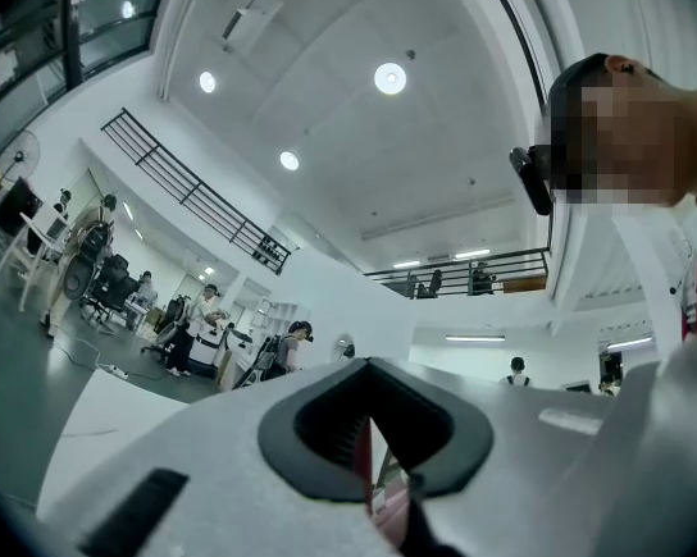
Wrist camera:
Which is nearer in depth, the point at x=382, y=158 or the point at x=276, y=208? Return JSON.
Answer: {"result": "point at x=382, y=158"}
Next, the distance between the point at x=281, y=268 and the point at x=382, y=158. (Unit: m) Return JSON.
Answer: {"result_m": 4.27}
How far into the scene is the point at x=265, y=218, counting from the camera? (Unit: m) Return JSON.
Answer: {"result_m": 5.33}
